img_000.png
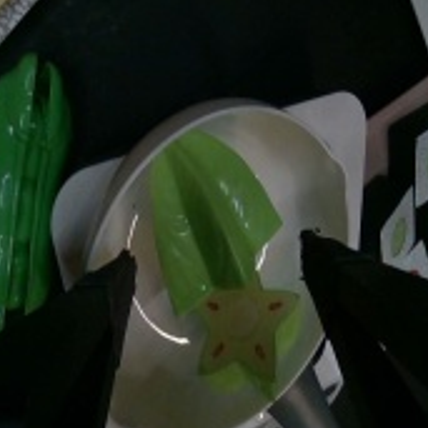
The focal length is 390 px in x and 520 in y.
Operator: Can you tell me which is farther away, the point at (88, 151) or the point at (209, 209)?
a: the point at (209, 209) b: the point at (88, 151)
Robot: b
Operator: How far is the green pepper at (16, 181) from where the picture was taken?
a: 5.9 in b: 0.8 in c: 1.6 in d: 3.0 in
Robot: a
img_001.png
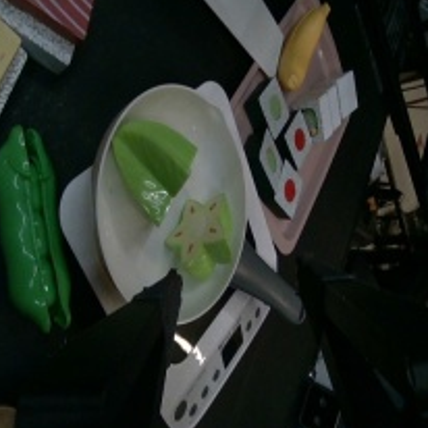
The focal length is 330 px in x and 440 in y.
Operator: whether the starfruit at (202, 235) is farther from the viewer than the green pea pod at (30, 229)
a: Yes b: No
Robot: a
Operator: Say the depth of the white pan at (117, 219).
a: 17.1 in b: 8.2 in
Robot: b
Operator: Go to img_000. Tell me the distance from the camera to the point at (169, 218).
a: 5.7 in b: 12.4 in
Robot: a
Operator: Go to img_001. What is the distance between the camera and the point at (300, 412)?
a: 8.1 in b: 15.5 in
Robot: b
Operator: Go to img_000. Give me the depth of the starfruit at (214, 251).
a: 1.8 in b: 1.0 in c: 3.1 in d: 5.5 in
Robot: d
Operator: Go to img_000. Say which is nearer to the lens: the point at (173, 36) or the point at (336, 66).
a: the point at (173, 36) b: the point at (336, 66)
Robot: a
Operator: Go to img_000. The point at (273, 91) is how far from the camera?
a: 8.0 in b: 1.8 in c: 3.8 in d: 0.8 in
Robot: a
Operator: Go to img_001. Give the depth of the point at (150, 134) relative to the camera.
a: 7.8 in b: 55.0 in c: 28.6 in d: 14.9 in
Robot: a
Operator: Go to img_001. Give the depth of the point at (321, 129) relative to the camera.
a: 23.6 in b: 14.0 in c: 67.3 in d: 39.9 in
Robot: b
